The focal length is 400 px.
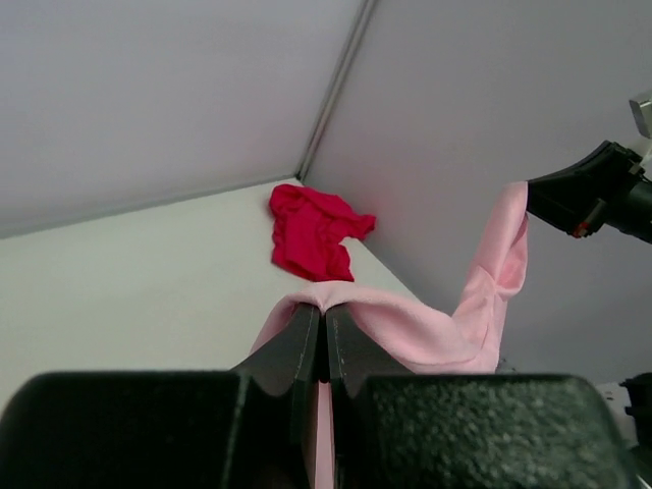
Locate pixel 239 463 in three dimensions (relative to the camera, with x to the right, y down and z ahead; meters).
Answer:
(-0.007, 0.017, 0.032)

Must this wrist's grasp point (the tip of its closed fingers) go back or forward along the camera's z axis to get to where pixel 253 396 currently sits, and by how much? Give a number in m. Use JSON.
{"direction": "back", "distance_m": 0.113}

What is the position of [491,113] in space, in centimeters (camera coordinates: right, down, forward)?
(34.4, -28.9, 83.6)

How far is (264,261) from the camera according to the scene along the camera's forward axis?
90.7cm

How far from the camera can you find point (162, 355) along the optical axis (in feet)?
2.181

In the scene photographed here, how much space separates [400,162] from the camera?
3.327ft

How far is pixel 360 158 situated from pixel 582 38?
21.72 inches

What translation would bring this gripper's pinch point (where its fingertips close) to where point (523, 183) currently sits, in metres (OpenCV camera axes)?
(0.230, -0.096, 0.315)

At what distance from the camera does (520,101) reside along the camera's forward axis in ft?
2.600

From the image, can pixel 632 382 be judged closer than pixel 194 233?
Yes

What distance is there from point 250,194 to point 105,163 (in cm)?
36.8

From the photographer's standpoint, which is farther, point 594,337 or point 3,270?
point 594,337

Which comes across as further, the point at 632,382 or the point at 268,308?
the point at 268,308

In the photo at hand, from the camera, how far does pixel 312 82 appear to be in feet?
3.311

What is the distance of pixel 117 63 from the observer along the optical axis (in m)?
0.658

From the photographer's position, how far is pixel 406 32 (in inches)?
35.80

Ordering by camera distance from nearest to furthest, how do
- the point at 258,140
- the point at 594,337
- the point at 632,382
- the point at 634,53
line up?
the point at 632,382 → the point at 634,53 → the point at 594,337 → the point at 258,140

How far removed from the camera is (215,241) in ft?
2.922

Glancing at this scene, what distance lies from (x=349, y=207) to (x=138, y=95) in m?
0.585

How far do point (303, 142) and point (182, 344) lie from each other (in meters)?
0.690

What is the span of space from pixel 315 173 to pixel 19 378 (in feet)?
2.878

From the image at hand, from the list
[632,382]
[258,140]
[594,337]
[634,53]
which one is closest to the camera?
[632,382]

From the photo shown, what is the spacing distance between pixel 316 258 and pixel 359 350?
0.837 meters

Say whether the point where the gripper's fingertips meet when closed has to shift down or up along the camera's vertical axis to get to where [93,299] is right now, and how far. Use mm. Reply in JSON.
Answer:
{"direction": "down", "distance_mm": 66}

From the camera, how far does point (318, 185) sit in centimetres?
123.0

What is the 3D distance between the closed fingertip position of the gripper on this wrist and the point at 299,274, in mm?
765

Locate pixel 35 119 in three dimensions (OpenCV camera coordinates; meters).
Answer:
(-0.468, -0.210, 0.631)
